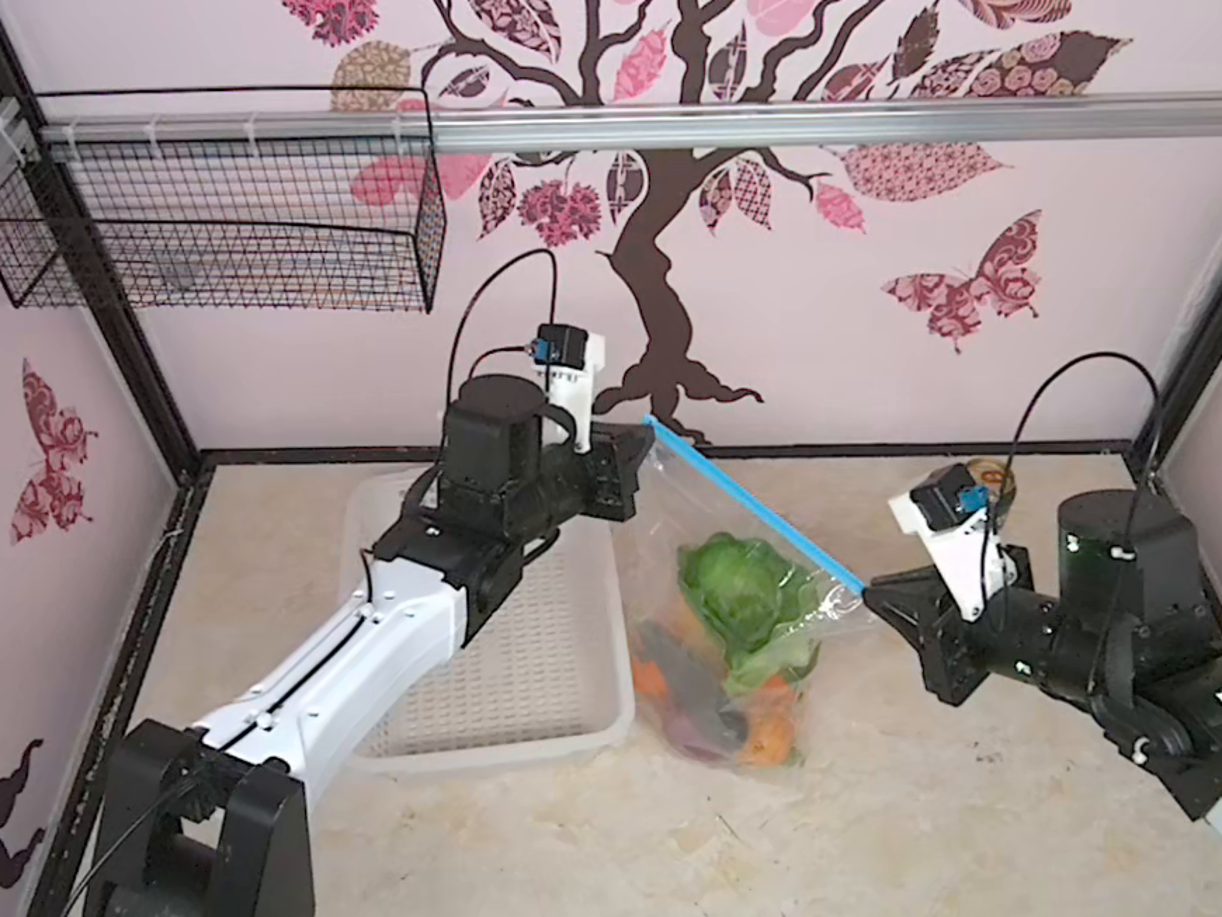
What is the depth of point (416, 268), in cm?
86.0
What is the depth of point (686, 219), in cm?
105.8
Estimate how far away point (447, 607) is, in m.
0.612
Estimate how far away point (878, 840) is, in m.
0.935
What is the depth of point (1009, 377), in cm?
120.3
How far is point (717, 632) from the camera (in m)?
0.801
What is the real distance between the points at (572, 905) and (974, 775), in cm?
39.8
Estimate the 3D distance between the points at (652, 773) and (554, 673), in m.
0.145
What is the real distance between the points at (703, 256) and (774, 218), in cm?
8.5
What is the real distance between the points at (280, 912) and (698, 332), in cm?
83.4
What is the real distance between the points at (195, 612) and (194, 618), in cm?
0.7
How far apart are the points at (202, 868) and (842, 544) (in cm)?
48.1
